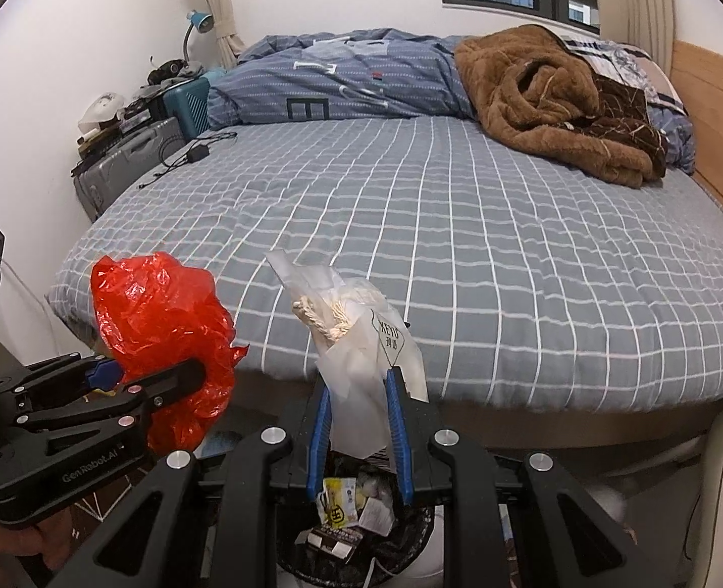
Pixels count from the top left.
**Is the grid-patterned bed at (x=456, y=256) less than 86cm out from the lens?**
yep

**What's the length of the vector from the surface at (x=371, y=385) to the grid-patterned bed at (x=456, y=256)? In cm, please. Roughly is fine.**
29cm

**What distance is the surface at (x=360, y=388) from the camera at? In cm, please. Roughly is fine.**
11cm

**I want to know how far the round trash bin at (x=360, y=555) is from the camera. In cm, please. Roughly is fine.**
42cm

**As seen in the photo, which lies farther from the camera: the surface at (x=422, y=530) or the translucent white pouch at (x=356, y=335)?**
the surface at (x=422, y=530)

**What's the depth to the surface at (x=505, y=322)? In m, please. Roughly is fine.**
0.30m

